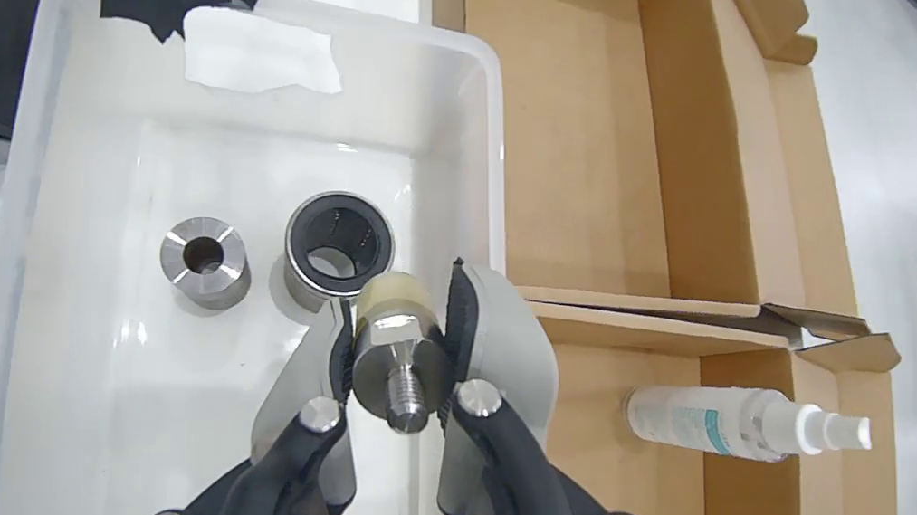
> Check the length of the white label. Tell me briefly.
My estimate is 72 mm.
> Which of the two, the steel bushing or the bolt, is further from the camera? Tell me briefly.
The steel bushing sits farther back.
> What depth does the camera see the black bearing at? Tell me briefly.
Maybe 238 mm.
